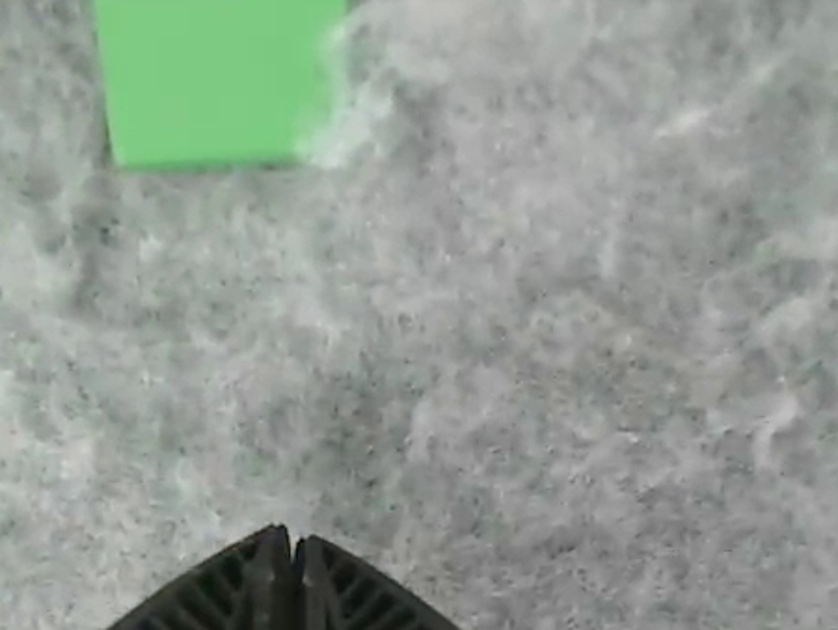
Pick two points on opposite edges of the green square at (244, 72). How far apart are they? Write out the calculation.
Actual size ≈ 3.2 cm
Opposite edges: (103, 72), (336, 72)
Size in pixels = 336 - 103 = 233 px
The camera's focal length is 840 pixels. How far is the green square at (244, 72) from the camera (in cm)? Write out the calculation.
Depth = focal length · actual size / size in pixels = 840 · 3.2 / 233 = 11.5 cm
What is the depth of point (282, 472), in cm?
14.0
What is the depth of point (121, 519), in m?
0.139
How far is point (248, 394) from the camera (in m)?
0.137
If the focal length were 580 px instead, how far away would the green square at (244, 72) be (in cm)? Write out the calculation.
Depth = focal length · actual size / size in pixels = 580 · 3.2 / 233 = 8.0 cm
